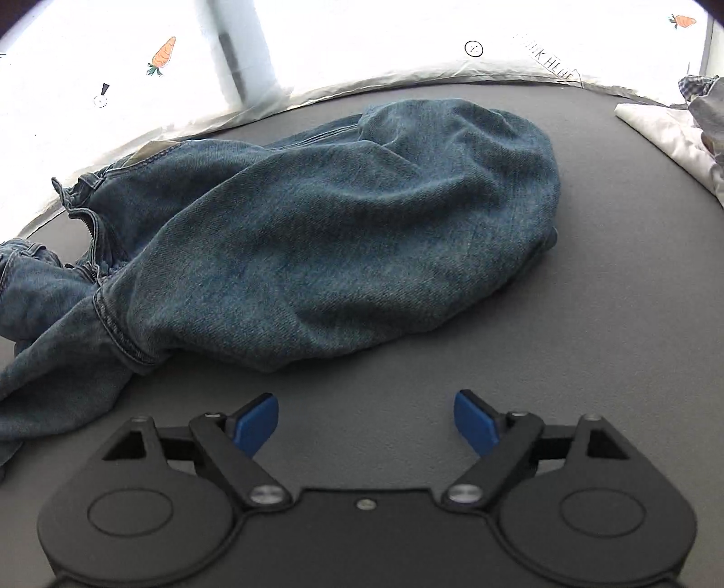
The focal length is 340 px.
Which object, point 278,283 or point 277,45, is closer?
point 278,283

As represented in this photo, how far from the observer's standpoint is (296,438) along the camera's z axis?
0.165 metres

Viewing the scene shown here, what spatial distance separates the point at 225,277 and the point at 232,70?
0.375 meters

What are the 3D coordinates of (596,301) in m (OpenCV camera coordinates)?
(0.158, -0.008, 0.196)

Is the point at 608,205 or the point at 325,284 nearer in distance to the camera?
the point at 325,284

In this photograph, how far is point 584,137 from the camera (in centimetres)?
33.1

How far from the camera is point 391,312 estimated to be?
17.8 centimetres

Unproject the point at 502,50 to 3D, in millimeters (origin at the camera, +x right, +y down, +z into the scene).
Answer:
(196, -390, 354)

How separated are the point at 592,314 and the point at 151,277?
272 millimetres

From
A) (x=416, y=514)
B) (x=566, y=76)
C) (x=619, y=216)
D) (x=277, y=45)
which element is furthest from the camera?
(x=566, y=76)

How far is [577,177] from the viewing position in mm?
278

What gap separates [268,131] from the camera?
1.222 feet

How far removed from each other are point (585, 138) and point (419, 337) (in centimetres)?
37.9

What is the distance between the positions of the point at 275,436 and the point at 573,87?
2.068ft

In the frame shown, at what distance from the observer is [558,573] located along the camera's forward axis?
0.033 m

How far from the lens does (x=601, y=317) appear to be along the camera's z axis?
189 mm

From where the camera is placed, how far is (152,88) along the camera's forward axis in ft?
1.107

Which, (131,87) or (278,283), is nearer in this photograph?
(278,283)

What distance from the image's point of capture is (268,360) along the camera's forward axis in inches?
5.91

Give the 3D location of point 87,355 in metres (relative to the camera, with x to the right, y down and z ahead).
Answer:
(-0.182, 0.027, 0.159)

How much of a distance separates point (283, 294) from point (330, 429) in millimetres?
73

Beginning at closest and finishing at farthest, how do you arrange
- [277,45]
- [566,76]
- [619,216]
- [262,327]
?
[262,327], [619,216], [277,45], [566,76]

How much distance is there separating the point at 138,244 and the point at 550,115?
0.519 meters
